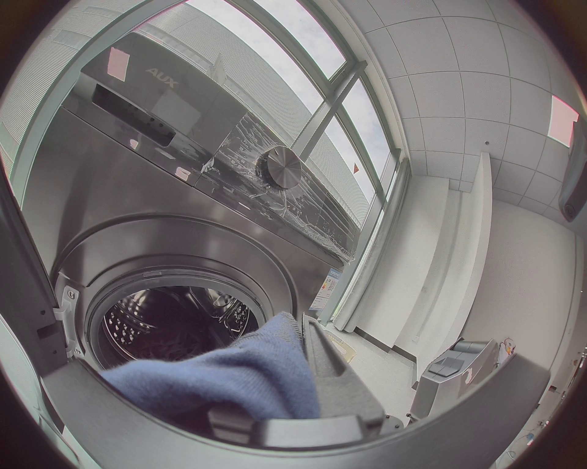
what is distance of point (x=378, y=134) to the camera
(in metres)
1.80 metres
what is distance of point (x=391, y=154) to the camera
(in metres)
2.20 metres
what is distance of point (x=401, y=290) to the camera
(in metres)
1.87 metres
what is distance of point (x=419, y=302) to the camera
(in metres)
1.91 metres
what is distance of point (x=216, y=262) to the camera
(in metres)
0.20 metres
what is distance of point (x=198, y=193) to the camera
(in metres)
0.16 metres
